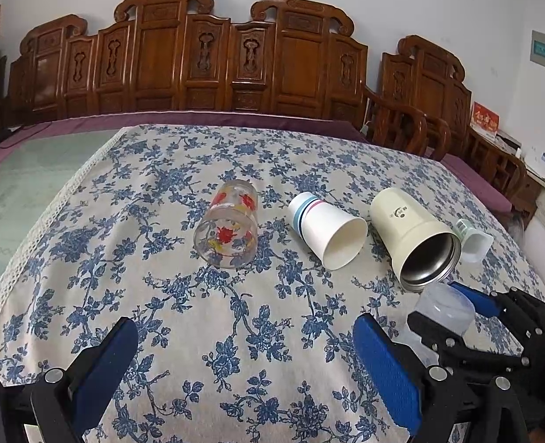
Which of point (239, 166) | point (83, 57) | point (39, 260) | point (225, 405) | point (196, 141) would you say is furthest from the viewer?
point (83, 57)

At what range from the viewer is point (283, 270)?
0.974 feet

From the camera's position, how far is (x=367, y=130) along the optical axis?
1.19m

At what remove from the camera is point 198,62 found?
1.11m

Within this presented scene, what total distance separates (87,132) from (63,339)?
2.056ft

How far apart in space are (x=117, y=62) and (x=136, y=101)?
265mm

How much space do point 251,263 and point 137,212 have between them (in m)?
0.18

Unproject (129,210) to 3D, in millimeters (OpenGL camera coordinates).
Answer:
(-198, 19, -338)

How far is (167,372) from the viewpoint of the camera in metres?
0.18

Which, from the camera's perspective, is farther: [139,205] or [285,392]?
[139,205]

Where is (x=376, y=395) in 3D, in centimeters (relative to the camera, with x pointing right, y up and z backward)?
(9.7, -15.2, -19.1)

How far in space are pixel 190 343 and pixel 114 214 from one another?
226 millimetres

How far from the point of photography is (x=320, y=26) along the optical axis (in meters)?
1.09

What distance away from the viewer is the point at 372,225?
0.40 meters

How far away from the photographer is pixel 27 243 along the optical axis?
0.25 m

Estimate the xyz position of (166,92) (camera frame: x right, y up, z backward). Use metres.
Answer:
(-0.502, 0.646, -1.140)

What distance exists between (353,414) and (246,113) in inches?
47.49

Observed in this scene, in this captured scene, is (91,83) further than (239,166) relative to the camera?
Yes

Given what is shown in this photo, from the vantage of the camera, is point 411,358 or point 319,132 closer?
point 411,358

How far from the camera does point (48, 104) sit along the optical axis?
102.9cm

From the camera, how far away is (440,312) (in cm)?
16.4

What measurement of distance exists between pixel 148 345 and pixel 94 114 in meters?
1.41

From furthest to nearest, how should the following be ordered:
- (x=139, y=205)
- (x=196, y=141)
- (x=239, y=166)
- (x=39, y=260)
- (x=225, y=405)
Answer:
(x=196, y=141)
(x=239, y=166)
(x=139, y=205)
(x=39, y=260)
(x=225, y=405)
